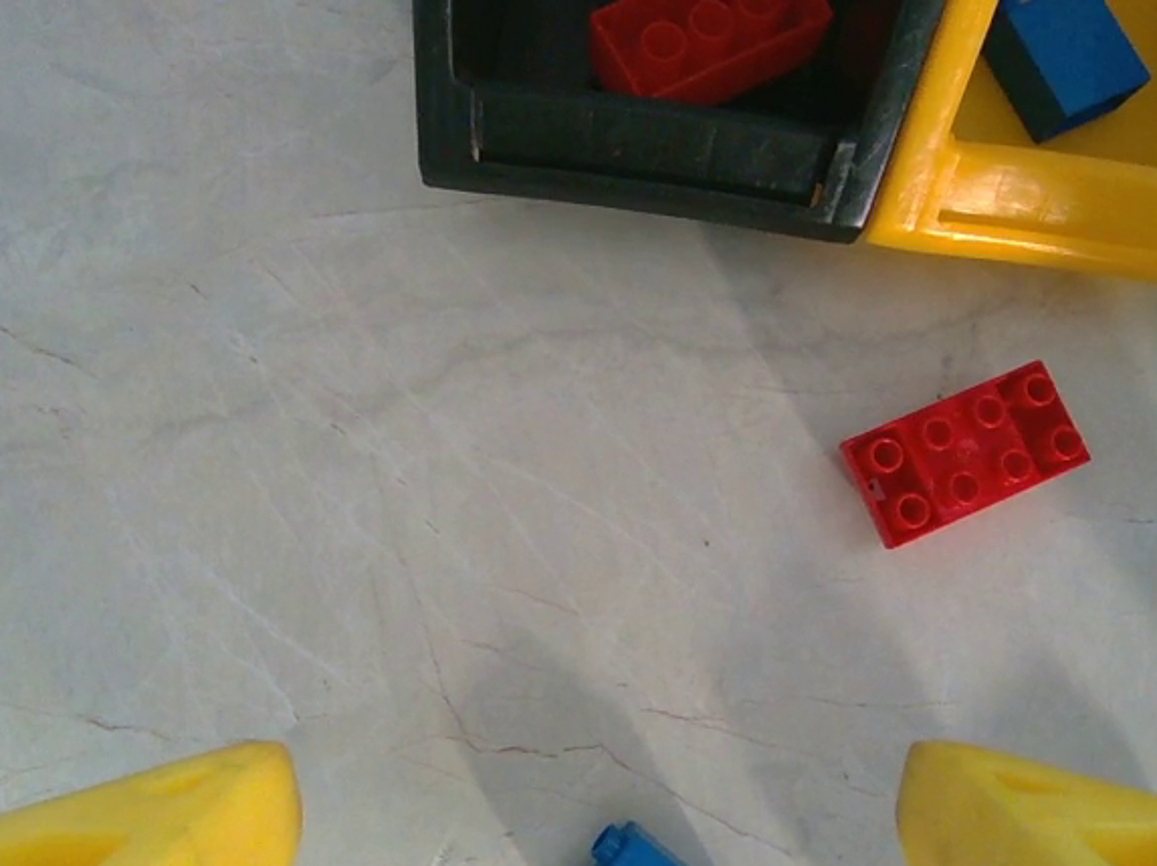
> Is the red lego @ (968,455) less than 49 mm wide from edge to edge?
yes
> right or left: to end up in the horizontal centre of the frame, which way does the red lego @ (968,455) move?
left
